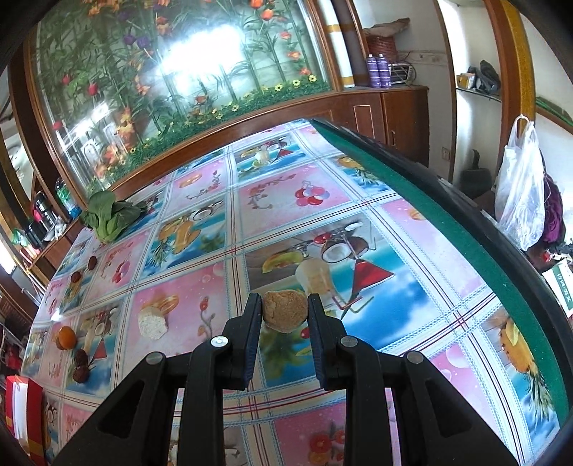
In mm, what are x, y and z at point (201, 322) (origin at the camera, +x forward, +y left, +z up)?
(164, 68, -65)

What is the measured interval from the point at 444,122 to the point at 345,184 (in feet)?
4.161

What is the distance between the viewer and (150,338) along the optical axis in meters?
0.161

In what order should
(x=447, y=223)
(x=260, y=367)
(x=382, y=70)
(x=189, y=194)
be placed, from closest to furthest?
(x=260, y=367) → (x=447, y=223) → (x=189, y=194) → (x=382, y=70)

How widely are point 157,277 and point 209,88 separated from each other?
1156mm

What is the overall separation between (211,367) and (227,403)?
7.9 centimetres

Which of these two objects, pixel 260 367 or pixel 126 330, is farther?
pixel 126 330

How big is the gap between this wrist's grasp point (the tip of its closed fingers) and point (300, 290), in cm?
3.5

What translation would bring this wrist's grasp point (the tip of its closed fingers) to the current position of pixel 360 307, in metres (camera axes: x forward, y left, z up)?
(0.008, -0.050, -0.007)

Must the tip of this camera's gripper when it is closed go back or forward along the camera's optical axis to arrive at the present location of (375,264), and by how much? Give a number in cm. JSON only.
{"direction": "forward", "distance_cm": 3.0}

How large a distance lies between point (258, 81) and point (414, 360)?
1.320 m

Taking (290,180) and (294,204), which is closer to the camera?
(294,204)

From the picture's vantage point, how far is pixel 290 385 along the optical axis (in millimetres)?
112

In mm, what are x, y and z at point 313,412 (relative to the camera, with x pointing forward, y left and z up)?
(97, -17, -95)

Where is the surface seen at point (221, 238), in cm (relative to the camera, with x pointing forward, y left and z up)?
(23.9, 7.0, 0.5)

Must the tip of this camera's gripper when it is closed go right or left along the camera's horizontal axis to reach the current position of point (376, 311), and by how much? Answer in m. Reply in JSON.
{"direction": "right", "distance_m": 0.060}

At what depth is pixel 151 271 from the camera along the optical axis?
0.231m

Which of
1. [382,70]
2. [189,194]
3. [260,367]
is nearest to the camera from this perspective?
[260,367]

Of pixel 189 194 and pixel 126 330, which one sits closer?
pixel 126 330

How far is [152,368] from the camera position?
0.057 meters

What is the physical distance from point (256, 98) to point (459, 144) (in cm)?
109.3

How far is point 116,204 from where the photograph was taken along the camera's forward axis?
334 millimetres

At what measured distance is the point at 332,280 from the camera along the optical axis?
161mm

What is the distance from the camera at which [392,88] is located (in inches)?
35.31

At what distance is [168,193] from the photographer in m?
0.401

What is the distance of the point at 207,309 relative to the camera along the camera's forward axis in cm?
17.2

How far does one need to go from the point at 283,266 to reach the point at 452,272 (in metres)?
0.138
